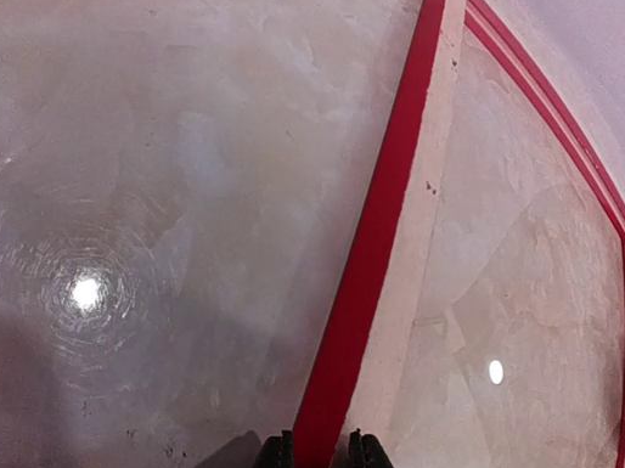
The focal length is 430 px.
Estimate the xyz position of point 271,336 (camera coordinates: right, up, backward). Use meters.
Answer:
(-0.011, -0.027, -0.113)

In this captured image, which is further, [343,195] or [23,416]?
[343,195]

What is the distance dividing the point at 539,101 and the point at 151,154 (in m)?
0.279

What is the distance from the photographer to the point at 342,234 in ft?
0.450

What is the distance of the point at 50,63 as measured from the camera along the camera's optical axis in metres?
0.093

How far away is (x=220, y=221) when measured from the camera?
113 millimetres

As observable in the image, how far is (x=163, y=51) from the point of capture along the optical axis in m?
0.115

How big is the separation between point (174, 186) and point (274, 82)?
53mm

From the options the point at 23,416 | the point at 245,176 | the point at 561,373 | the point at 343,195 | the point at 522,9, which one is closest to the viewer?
the point at 23,416

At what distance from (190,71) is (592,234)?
1.046ft

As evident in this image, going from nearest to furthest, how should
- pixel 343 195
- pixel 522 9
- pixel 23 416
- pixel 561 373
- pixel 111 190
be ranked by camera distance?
pixel 23 416
pixel 111 190
pixel 343 195
pixel 561 373
pixel 522 9

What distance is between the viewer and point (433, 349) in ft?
0.490

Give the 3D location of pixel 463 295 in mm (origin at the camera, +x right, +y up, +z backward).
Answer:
(62, -25, -167)

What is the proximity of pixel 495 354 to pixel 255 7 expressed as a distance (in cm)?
17.1

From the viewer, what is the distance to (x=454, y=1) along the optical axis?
19.7cm

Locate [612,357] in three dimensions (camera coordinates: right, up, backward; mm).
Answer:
(238, -97, -273)

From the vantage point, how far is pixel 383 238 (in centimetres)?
12.6

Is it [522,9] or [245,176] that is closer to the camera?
[245,176]

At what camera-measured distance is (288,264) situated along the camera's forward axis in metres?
0.122

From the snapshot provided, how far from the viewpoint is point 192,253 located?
0.106 m

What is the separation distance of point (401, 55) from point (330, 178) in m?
0.088

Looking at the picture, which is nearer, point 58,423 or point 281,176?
point 58,423
